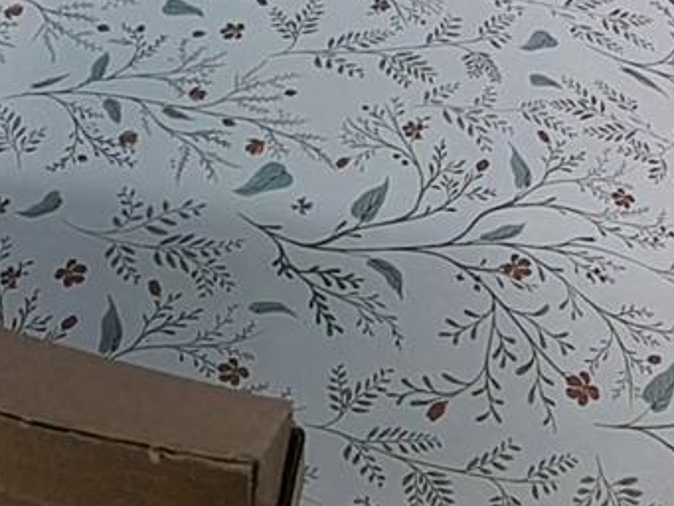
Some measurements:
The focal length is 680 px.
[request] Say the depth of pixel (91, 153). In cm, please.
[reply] It's roughly 38.3 centimetres from the lens.
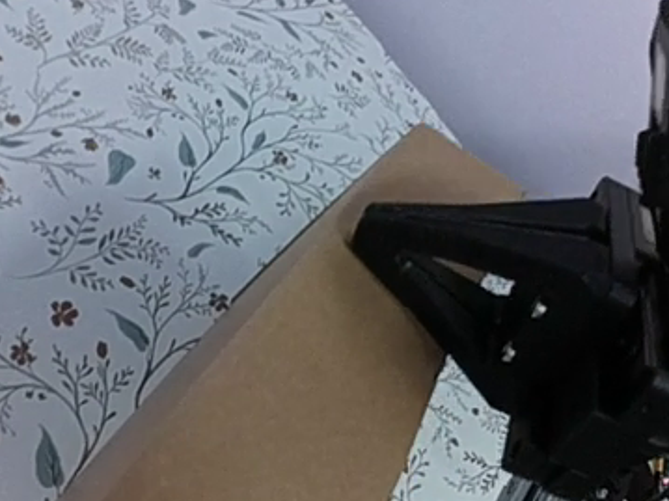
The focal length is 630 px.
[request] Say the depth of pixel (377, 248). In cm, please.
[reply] It's roughly 20.4 centimetres from the lens.
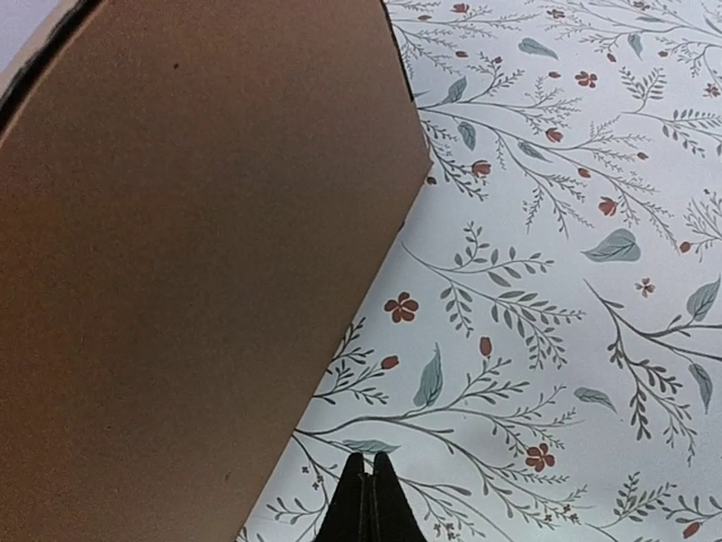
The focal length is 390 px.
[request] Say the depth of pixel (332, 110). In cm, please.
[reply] It's roughly 11.9 centimetres from the lens.
